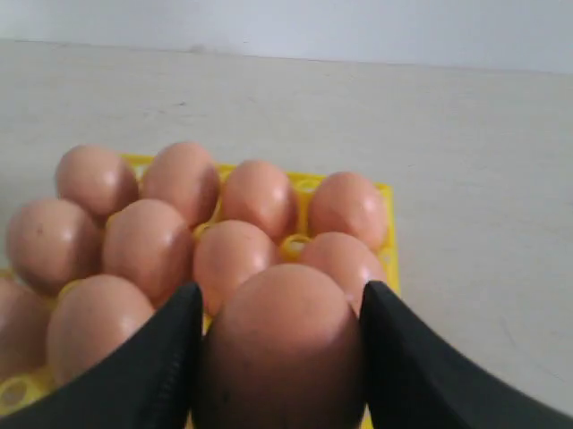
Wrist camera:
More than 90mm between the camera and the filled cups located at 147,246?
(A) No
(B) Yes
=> (B)
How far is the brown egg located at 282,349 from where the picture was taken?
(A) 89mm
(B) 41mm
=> (A)
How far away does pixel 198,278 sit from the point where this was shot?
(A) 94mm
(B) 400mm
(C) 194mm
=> (C)
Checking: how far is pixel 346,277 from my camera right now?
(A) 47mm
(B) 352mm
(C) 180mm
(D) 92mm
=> (C)
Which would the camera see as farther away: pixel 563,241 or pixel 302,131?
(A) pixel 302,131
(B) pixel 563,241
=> (A)
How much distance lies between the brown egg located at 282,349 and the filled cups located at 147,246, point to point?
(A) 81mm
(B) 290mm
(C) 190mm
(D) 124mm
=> (D)
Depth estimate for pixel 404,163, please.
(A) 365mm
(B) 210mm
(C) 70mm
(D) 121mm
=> (A)
